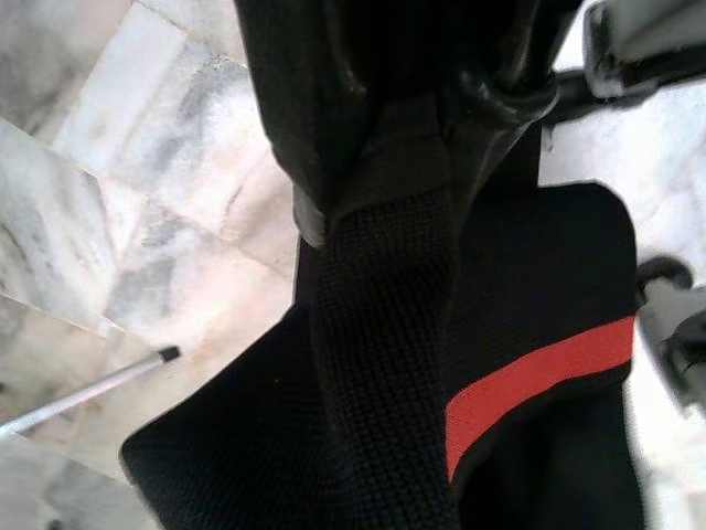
- measured depth of the point at [46, 493] (mm): 977
- the point at [193, 233] z-depth (mm): 786
- depth of the point at [19, 281] (mm): 891
- depth at the point at [20, 148] (mm): 832
- far object the point at [370, 212] vs the point at [269, 258]: point at [269, 258]
- depth at the point at [152, 230] (mm): 802
